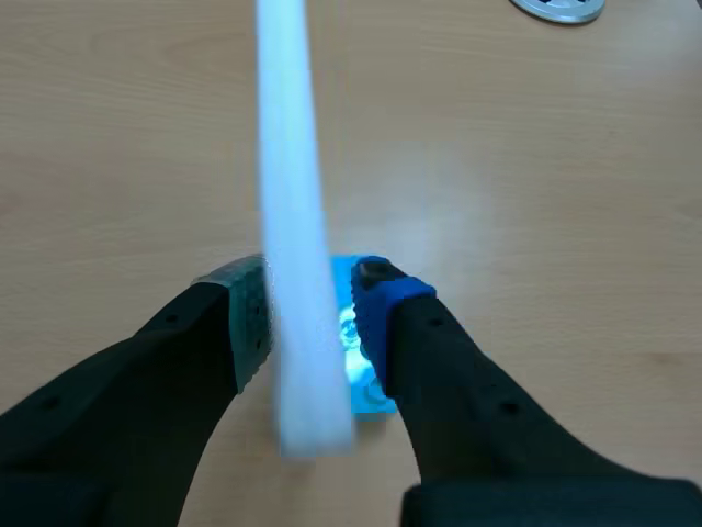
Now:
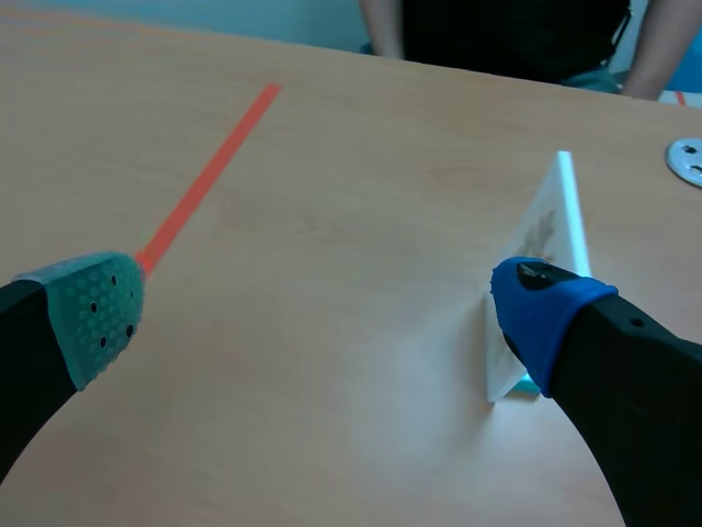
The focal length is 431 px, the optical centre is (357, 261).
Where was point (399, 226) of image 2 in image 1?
[109, 163]
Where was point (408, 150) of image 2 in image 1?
[113, 21]
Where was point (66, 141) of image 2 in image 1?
out of view
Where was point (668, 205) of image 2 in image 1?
[517, 58]
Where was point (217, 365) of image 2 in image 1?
out of view
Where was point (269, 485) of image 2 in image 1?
out of view
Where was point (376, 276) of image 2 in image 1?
[72, 269]
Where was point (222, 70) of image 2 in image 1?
out of view
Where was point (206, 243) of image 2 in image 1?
out of view
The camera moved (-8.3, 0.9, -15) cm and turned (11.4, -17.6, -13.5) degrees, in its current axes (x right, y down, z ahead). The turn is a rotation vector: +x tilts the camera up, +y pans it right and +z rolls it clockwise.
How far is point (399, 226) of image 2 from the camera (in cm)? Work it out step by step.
Match in image 1: (109, 163)
Lens distortion: small
With the camera's turn undone = (109, 163) rotated by (-11.4, 17.6, 13.5) degrees = (282, 223)
Shift in x = 282 - 399 = -117 px
Pixels from centre = 282 - 357 = -75 px
Depth = (focal length * move right - pixels from centre * move ahead) / shift = (431 * (-8.3) - (-75) * (-15)) / (-117) = (-3577.3 - 1125) / (-117) = -4702.3 / (-117) = 40.2 cm
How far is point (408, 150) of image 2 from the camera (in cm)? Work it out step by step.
Match in image 1: (113, 21)
Lens distortion: small
With the camera's turn undone = (113, 21) rotated by (-11.4, 17.6, 13.5) degrees = (319, 112)
Shift in x = 319 - 408 = -89 px
Pixels from centre = 319 - 357 = -38 px
Depth = (focal length * move right - pixels from centre * move ahead) / shift = (431 * (-8.3) - (-38) * (-15)) / (-89) = (-3577.3 - 570) / (-89) = -4147.3 / (-89) = 46.6 cm
